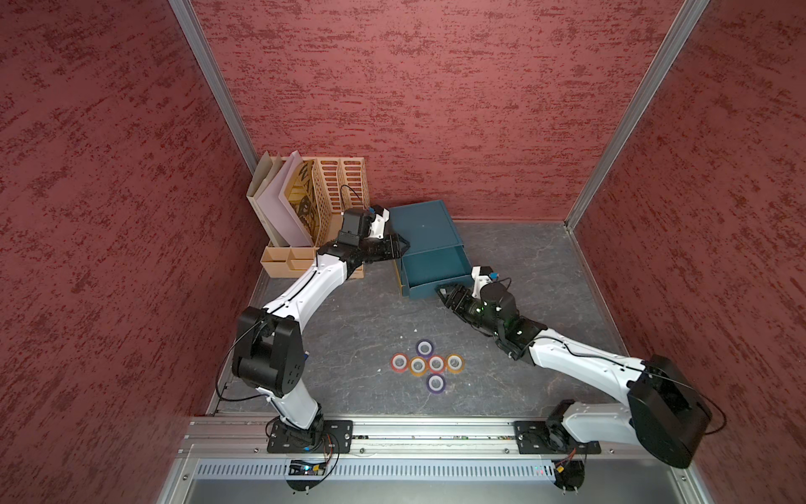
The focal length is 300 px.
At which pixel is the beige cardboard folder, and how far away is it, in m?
(267, 167), 0.978 m
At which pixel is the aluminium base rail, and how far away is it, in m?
(375, 437), 0.770 m
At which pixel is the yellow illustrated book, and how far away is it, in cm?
(301, 194), 100.6 cm
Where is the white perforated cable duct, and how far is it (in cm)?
(539, 469), 72.3 cm
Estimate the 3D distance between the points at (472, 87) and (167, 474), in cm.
124.4
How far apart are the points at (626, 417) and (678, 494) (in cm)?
42.7
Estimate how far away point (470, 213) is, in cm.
124.7
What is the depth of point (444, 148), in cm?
102.0
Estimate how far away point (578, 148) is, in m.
1.023
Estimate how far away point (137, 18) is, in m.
0.621
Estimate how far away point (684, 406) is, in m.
0.448
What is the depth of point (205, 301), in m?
0.832
